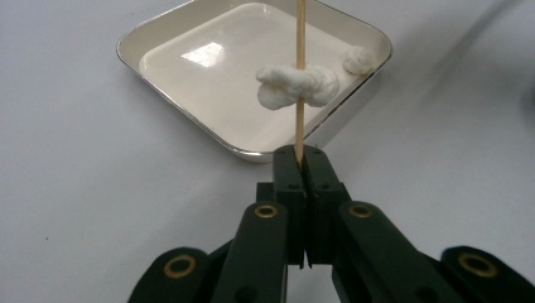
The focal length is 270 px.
If this photo were printed on thin paper and viewed from the printed side, on which side would the cotton ball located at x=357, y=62 be: right or left?
[1] right
[2] left
[1] right

If you stood in front of the camera facing into its lens, which hand would be on the side of the cotton ball: right or left?
[1] left
[2] right
[1] left

